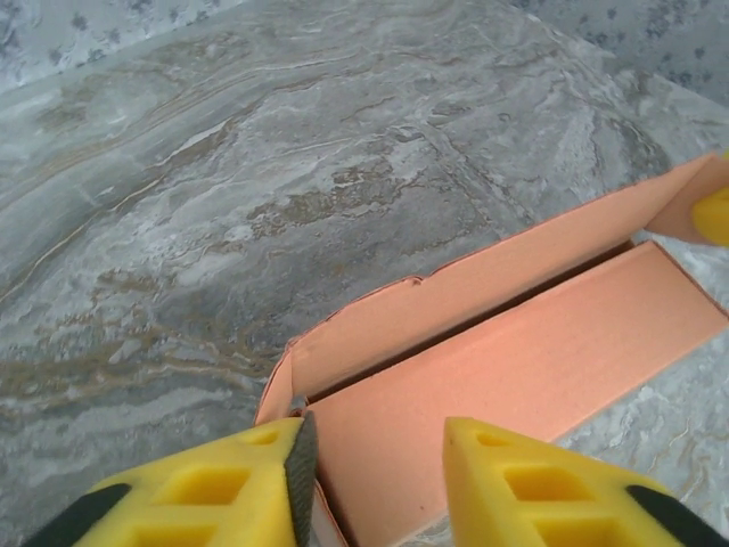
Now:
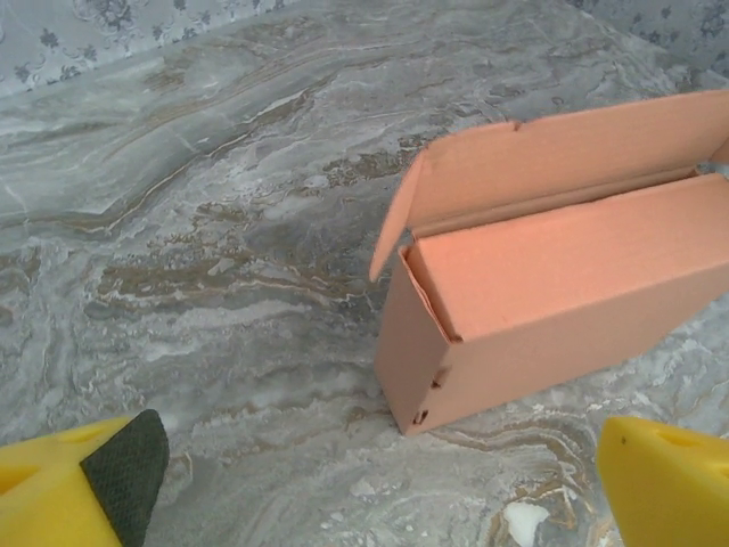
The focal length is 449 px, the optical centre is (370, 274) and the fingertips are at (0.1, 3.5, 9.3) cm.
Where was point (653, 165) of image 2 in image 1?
[585, 251]
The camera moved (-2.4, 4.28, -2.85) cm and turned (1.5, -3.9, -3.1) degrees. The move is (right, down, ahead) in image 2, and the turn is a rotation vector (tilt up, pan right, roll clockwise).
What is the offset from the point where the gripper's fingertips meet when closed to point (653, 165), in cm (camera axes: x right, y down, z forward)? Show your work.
In image 1: (585, 251)
Lens distortion: small
Without the rotation = (585, 251) rotated by (-1.5, 3.9, 3.1) degrees = (624, 275)
Disparity in y = 275 − 165 = 110 px
Pixels from centre = 275 − 274 = 1 px
Depth = (focal length × move down − pixels from centre × move ahead) ÷ disparity = (449 × 4.28 − 1 × (-2.85)) ÷ 110 = (1921.72 − (-2.85)) ÷ 110 = 1924.57 ÷ 110 = 17.5 cm
Right of the camera ≈ 11.2 cm
Down from the camera ≈ -4.3 cm
From the fingertips = (right, down, depth) − fingertips = (11.2, -4.3, 17.5) − (0.1, 3.5, 9.3) = (11.1, -7.8, 8.2) cm
Is that point where the fingertips would close? no
